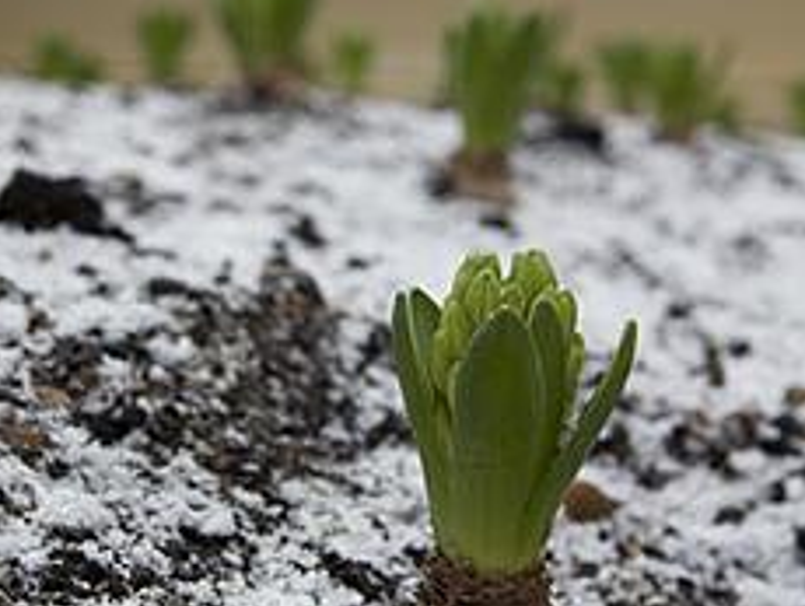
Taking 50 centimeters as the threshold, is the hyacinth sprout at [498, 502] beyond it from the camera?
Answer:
yes
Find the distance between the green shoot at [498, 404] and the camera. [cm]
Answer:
60.5
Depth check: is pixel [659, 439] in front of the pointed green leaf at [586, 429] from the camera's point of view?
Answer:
no
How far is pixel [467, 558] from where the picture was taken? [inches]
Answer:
24.5
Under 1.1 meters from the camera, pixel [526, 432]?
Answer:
yes
